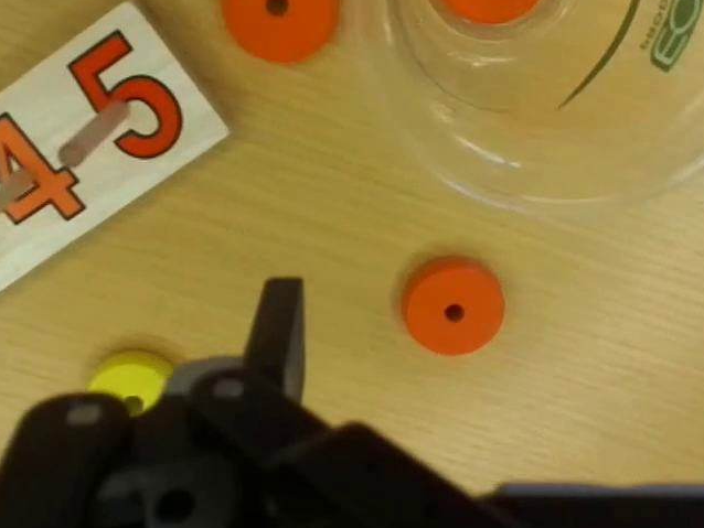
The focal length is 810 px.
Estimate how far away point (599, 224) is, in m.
0.296
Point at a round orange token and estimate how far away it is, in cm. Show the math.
Location: (452, 297)
Endpoints: (402, 306), (503, 306)
Size in pixels = 503 - 402 = 101 px
Actual size ≈ 3.7 cm
Depth = focal length * actual size / size in pixels = 810 * 3.7 / 101 = 29.7 cm
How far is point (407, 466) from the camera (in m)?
0.091
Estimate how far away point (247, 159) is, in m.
0.285
